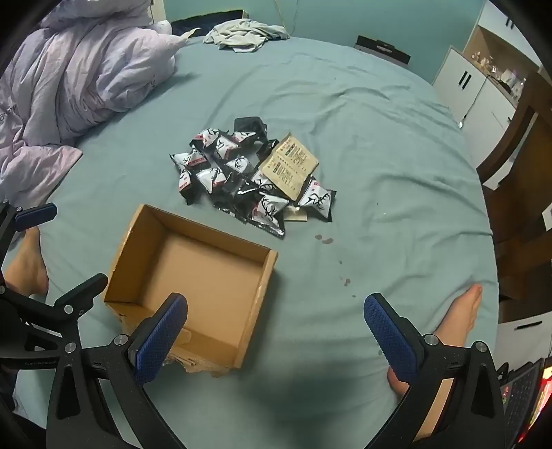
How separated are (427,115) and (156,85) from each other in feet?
2.628

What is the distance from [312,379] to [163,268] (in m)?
0.256

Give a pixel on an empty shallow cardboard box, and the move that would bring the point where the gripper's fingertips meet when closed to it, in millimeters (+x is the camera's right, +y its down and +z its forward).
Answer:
[193, 280], offset (-112, 27, 140)

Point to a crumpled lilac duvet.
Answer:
(69,79)

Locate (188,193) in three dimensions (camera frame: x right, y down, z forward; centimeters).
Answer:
(-13.2, -6.0, 29.9)

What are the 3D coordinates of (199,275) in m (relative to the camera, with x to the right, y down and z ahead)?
(-0.102, 0.057, 0.272)

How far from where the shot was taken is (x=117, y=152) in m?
0.343

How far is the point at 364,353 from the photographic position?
9.58 inches

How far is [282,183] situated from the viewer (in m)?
0.297

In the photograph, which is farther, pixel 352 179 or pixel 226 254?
pixel 352 179

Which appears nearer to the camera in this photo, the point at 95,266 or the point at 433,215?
the point at 95,266

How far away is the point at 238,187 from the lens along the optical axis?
0.937 feet

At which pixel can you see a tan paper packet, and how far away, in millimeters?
(288, 168), 312 millimeters

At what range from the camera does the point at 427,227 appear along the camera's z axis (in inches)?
12.23

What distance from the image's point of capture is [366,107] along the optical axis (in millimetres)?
422

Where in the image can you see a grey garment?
(247, 33)

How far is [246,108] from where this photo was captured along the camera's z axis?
39.2cm

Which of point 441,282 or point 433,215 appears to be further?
point 433,215

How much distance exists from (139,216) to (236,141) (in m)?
0.184

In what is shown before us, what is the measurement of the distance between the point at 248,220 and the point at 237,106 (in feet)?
0.898

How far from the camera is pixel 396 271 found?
0.929 ft
